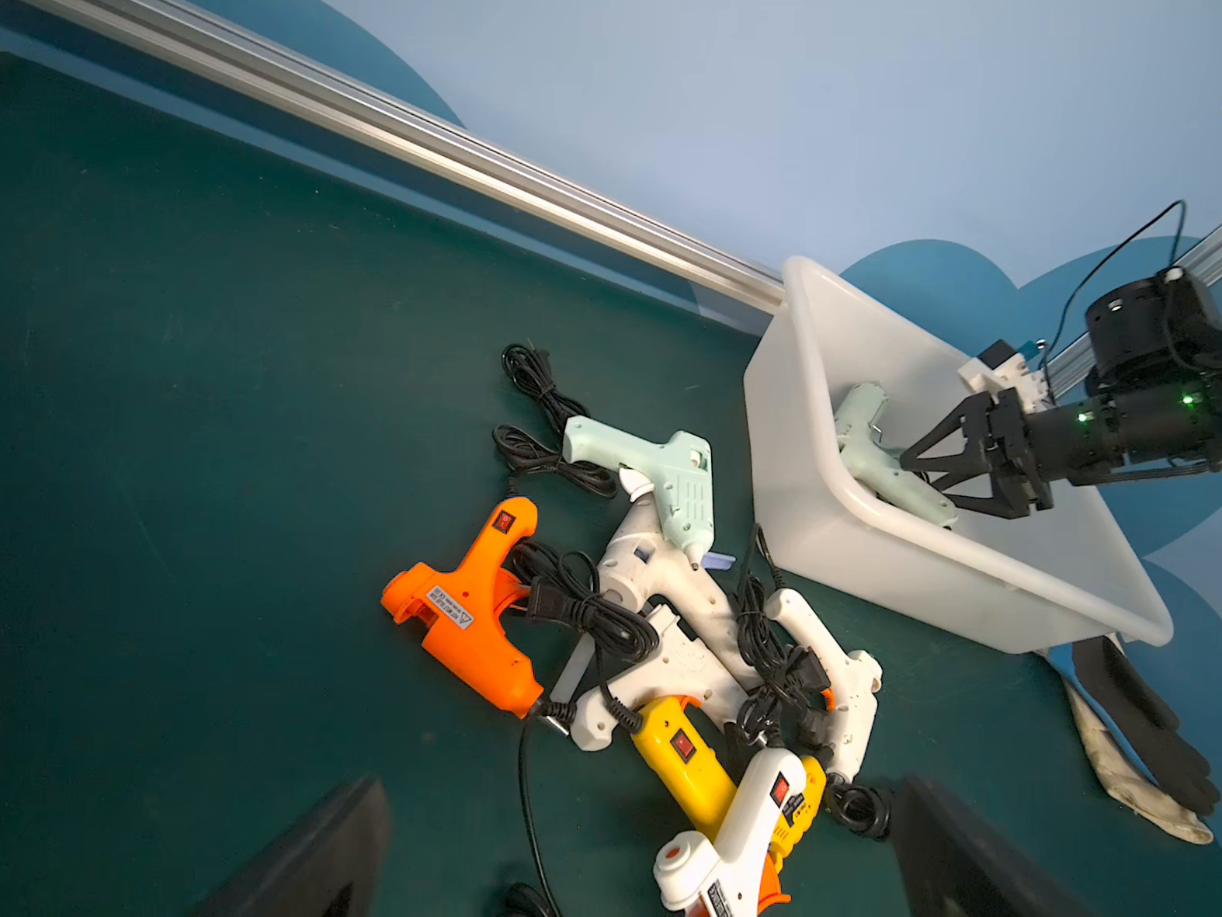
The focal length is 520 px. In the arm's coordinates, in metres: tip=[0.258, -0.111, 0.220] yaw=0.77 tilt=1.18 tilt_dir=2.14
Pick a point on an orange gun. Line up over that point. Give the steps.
Orange gun: pixel (462, 601)
Spot straight below the gripper: (454, 861)
Error right in the image ≈ -0.024 m
Error up in the image ≈ 0.106 m
Image right, in the arm's axes = (cos(yaw), sin(yaw)) = (cos(0.77), sin(0.77)) = (0.718, 0.696)
Image up, in the arm's axes = (-sin(yaw), cos(yaw)) = (-0.696, 0.718)
Move = error right · image right + error up · image up = -0.024 · (0.718, 0.696) + 0.106 · (-0.696, 0.718) = (-0.091, 0.059) m
Goal = tip + move = (0.258, -0.111) + (-0.091, 0.059) = (0.167, -0.052) m
Length of the move = √((-0.091)² + 0.059²) = 0.108 m
Lined up to begin with (within 0.02 m)? 0.108 ≥ 0.02, so no
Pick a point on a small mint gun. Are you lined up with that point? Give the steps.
Small mint gun: pixel (674, 465)
Spot straight below the gripper: (454, 861)
Error right in the image ≈ 0.090 m
Error up in the image ≈ 0.206 m
Image right, in the arm's axes = (cos(yaw), sin(yaw)) = (cos(0.77), sin(0.77)) = (0.718, 0.696)
Image up, in the arm's axes = (-sin(yaw), cos(yaw)) = (-0.696, 0.718)
Move = error right · image right + error up · image up = 0.090 · (0.718, 0.696) + 0.206 · (-0.696, 0.718) = (-0.079, 0.211) m
Goal = tip + move = (0.258, -0.111) + (-0.079, 0.211) = (0.179, 0.100) m
Length of the move = √((-0.079)² + 0.211²) = 0.225 m
Lined up (within 0.02 m)? 0.225 ≥ 0.02, so no
